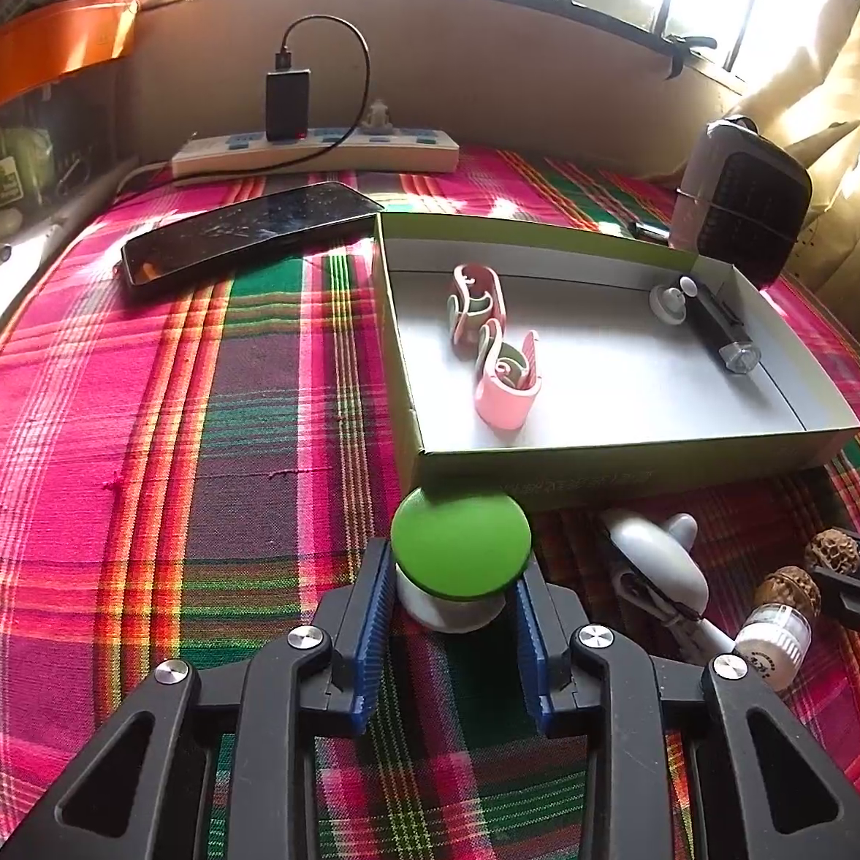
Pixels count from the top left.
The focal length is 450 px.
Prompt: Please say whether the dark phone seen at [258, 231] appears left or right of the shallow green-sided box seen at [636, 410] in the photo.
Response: Left.

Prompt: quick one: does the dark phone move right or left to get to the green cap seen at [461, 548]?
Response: Right.

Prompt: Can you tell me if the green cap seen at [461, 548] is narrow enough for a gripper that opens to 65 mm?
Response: Yep.

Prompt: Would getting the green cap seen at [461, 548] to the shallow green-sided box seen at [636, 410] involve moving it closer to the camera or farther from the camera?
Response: Farther.

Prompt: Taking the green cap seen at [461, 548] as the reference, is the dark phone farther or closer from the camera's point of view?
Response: Farther.

